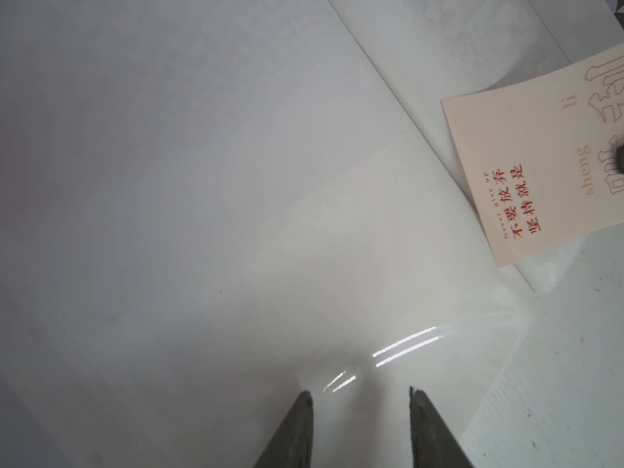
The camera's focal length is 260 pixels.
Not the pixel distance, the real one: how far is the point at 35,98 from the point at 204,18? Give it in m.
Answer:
0.075m
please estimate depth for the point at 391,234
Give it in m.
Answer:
0.130m
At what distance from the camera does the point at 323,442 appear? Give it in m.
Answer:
0.107m
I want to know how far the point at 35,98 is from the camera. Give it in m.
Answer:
0.108m
